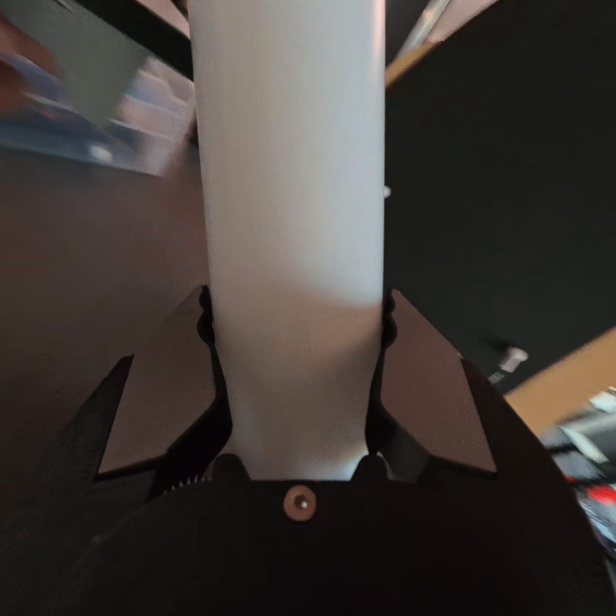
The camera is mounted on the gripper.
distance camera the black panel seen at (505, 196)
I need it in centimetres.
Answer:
24.8
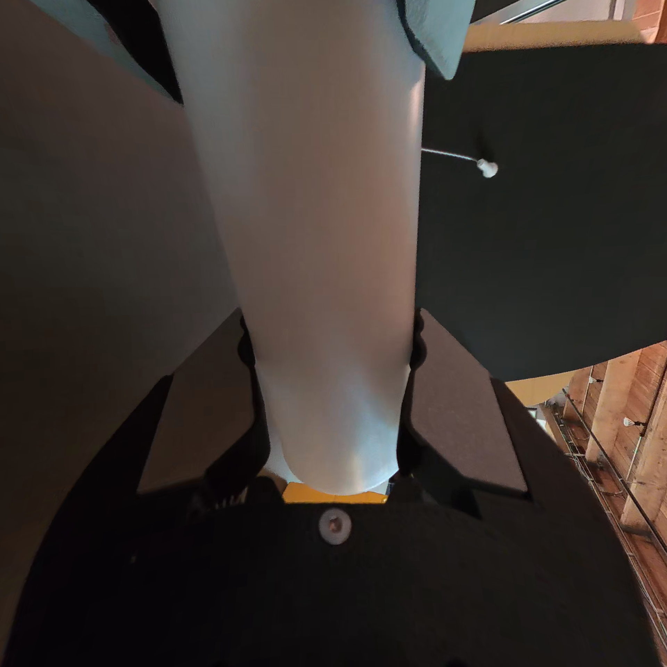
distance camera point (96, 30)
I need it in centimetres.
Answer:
6.8
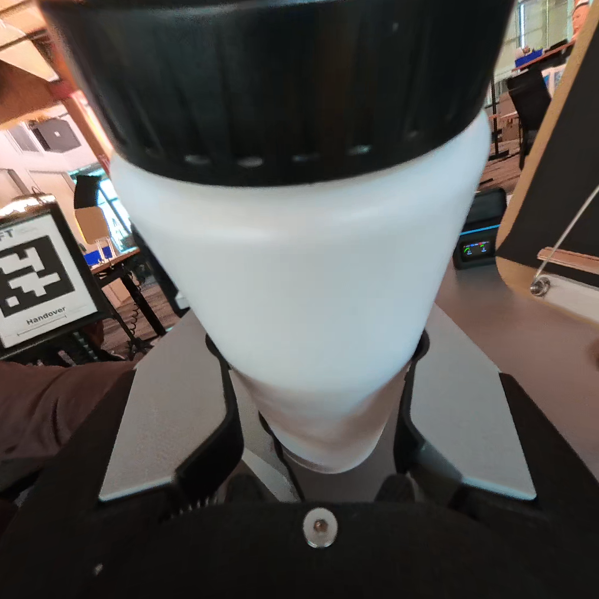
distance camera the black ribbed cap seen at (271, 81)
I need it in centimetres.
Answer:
4.1
